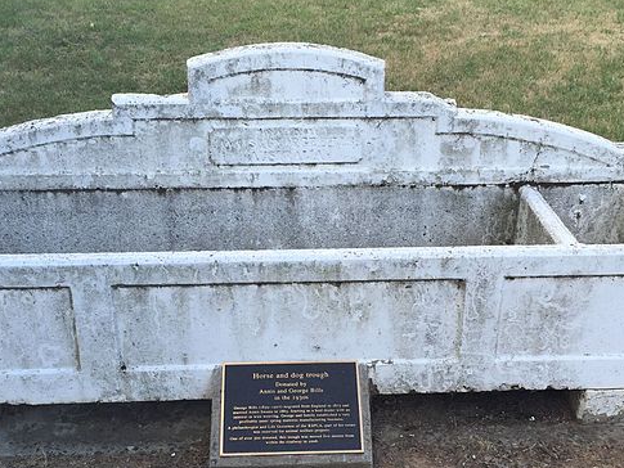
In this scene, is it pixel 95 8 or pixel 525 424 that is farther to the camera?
pixel 95 8

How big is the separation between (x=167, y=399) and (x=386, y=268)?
4.39 feet

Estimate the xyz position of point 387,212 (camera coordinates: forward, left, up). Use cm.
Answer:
(565, -49, 13)

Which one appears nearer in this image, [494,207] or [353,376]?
[353,376]

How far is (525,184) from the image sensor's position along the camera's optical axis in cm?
552

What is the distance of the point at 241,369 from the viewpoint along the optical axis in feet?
14.5

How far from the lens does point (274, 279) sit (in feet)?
14.1

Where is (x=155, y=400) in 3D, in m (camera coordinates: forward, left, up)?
(4.65, 0.84, -0.89)

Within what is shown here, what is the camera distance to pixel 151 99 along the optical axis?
5.22 metres

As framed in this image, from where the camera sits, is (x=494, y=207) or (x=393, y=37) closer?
(x=494, y=207)

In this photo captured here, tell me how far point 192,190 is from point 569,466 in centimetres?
274

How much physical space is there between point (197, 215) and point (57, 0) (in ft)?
38.4

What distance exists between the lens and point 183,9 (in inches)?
603

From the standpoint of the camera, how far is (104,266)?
4.22 meters

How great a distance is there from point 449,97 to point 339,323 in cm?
689

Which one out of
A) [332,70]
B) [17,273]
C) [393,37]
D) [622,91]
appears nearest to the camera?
[17,273]

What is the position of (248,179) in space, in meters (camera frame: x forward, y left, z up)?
(5.45, 0.39, 0.33)

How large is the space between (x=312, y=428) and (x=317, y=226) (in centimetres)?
174

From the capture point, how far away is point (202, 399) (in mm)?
4642

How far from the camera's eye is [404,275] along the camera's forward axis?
4339 millimetres

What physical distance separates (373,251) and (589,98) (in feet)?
23.4

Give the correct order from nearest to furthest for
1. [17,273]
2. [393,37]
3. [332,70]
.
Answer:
1. [17,273]
2. [332,70]
3. [393,37]

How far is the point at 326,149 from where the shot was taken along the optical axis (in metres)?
5.38
